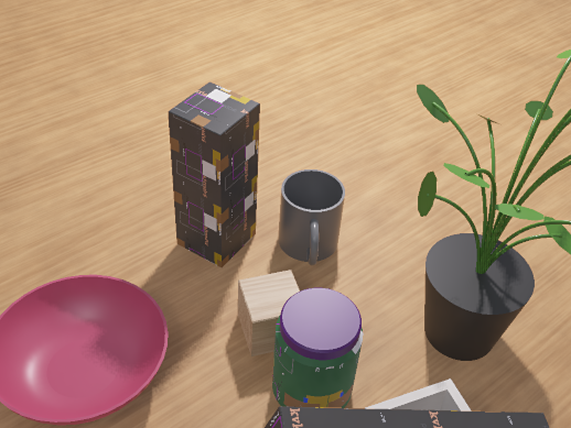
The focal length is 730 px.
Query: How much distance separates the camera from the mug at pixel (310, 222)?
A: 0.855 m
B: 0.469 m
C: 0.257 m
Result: A
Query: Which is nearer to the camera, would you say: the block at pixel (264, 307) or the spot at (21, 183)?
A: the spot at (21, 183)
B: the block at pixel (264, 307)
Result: B
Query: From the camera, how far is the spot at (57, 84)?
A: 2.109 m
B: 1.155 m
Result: B
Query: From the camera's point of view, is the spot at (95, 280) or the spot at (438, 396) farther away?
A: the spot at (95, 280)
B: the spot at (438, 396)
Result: A
